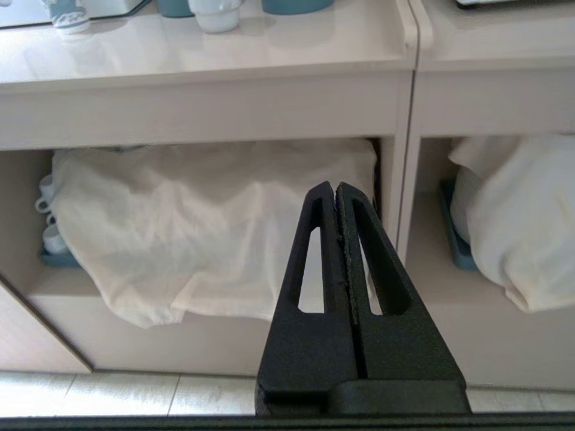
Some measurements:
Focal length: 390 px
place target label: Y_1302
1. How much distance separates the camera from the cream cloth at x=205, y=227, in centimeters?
79.4 centimeters
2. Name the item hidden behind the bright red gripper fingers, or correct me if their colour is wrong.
The gripper fingers are black, not red.
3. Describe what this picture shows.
A black gripper points toward a pale cabinet with cream cloths draped over things on its open lower shelves, and some white and blue-grey items on top.
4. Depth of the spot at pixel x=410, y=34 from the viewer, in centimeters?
41.5 centimeters
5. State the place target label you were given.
The place target label is Y_1302.
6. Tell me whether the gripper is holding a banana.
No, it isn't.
